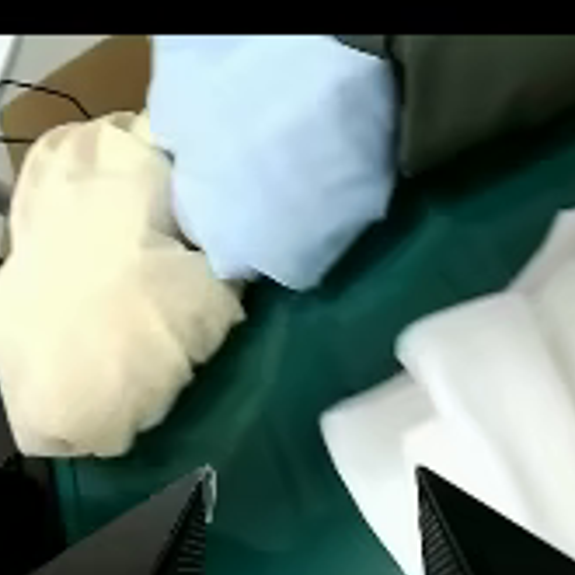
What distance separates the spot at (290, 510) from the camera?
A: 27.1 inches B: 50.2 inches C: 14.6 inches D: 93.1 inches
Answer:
C: 14.6 inches
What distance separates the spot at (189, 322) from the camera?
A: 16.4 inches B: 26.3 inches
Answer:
A: 16.4 inches
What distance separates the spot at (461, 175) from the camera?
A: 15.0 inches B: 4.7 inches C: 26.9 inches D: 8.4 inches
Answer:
A: 15.0 inches
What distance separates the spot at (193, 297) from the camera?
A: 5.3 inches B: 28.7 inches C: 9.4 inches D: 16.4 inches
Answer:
D: 16.4 inches
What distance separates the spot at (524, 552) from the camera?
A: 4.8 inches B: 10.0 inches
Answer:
A: 4.8 inches
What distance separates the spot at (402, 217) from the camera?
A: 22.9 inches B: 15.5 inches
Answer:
B: 15.5 inches
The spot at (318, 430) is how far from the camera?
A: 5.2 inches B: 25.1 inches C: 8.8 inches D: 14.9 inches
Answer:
D: 14.9 inches
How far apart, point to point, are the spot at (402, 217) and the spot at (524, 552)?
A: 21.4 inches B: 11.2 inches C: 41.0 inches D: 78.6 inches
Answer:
B: 11.2 inches
